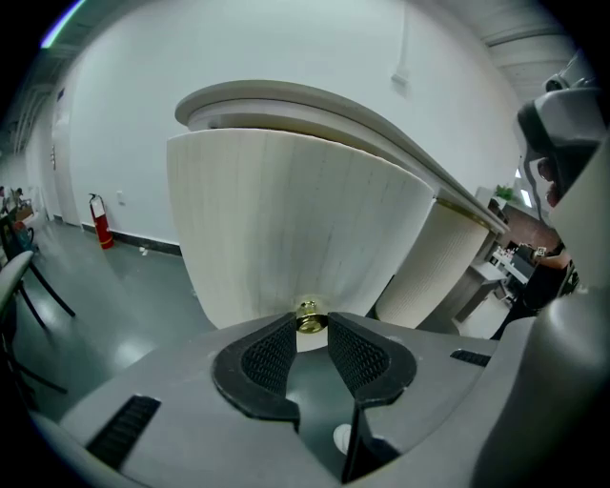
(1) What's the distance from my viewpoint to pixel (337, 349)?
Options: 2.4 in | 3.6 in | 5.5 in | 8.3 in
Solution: 3.6 in
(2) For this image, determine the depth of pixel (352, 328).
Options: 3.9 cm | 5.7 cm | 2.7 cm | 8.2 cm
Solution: 8.2 cm
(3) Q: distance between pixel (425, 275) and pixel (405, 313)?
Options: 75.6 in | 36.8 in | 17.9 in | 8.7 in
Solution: 8.7 in
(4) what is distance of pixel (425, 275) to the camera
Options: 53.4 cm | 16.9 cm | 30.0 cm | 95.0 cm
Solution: 53.4 cm
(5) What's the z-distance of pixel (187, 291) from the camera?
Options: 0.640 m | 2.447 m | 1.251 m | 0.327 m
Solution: 0.640 m
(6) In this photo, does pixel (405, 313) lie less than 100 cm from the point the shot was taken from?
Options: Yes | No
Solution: Yes
